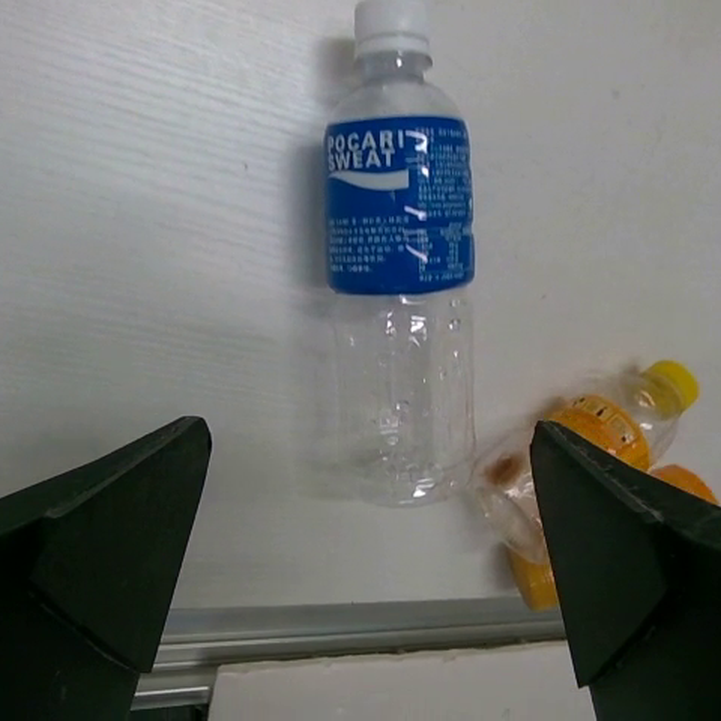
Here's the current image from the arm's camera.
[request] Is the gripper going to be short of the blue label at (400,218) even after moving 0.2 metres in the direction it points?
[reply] No
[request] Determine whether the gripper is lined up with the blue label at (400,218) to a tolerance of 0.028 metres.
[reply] Yes
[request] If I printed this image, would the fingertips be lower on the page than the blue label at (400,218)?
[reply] Yes
